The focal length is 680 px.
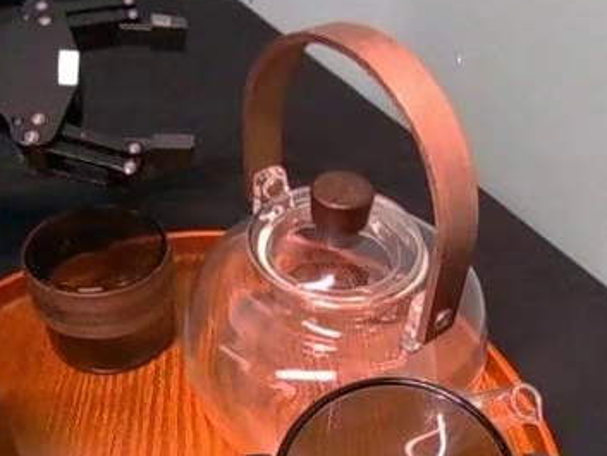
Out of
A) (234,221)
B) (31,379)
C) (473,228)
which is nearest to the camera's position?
(473,228)

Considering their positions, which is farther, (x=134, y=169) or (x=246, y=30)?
(x=246, y=30)

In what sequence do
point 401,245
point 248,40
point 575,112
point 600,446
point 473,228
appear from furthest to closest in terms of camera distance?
point 248,40 > point 575,112 > point 600,446 > point 401,245 > point 473,228

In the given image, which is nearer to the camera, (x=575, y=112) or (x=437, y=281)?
(x=437, y=281)

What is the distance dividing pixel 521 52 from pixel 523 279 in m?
0.153

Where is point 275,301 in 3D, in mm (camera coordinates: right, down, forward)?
(-11, 31, 282)

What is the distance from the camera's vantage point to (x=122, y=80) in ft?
2.097

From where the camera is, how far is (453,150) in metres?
0.222

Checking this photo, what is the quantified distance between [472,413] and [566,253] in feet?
1.018

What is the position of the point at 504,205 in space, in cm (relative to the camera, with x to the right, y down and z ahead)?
(15.3, -1.7, 50.3)

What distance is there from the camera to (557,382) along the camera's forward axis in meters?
0.359

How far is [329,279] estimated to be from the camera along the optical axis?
27.8cm

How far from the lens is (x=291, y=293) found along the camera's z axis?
0.274m

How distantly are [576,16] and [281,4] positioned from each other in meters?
0.395

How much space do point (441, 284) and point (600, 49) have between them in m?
0.237

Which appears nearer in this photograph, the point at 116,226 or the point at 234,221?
the point at 116,226

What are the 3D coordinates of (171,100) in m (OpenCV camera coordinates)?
(-0.113, -0.109, 0.610)

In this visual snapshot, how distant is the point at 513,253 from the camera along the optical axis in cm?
44.9

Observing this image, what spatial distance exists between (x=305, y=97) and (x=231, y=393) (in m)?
0.384

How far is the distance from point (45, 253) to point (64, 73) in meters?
0.090

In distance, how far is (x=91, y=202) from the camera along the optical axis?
485mm

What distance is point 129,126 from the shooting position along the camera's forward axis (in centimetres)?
57.1

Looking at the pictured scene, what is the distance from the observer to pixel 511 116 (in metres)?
0.475
